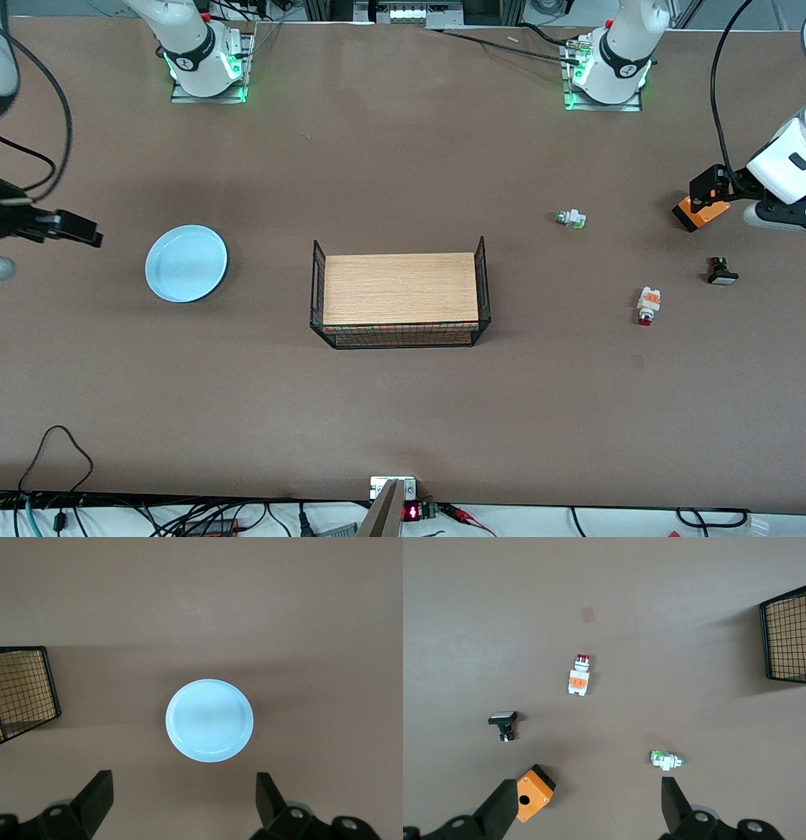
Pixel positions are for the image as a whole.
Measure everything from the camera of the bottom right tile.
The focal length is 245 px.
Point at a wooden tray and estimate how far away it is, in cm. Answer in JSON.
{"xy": [783, 637], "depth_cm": 48.8}
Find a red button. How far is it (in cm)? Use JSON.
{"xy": [578, 674], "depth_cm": 48.7}
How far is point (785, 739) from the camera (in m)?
0.525
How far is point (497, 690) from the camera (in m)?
0.525
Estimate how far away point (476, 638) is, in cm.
51.0
